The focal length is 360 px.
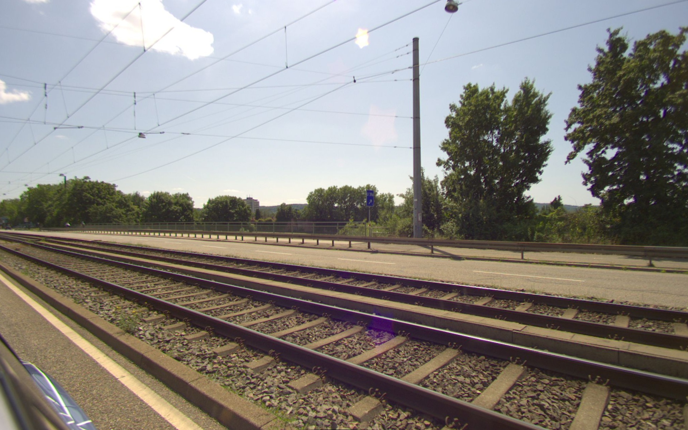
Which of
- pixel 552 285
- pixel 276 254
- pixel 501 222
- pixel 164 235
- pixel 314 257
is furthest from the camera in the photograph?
pixel 164 235

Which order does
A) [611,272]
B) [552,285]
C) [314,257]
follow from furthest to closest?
[314,257], [611,272], [552,285]

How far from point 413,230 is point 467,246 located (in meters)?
6.75

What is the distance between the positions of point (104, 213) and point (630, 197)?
278 ft

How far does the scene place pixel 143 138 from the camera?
3040 cm

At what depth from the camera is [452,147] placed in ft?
92.0

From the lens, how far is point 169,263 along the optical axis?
12501 mm

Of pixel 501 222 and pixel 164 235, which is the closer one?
pixel 501 222

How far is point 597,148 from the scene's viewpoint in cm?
1944

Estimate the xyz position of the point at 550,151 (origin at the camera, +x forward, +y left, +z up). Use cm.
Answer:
(2320, -1376, 395)

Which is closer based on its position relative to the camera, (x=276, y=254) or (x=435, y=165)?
(x=276, y=254)

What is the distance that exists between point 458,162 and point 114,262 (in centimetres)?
2027

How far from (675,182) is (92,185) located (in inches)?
3672

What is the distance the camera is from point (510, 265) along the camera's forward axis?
532 inches

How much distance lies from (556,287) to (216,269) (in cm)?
903

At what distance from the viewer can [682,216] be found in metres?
15.2

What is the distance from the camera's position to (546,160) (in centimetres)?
2245

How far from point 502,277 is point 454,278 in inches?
58.6

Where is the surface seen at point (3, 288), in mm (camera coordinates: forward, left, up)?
(8112, 7607, -1656)

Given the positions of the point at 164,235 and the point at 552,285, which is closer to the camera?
the point at 552,285

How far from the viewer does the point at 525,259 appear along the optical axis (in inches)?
574

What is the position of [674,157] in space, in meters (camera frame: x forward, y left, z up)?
(15.62, -14.69, 2.41)

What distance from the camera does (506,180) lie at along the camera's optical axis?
76.3 feet
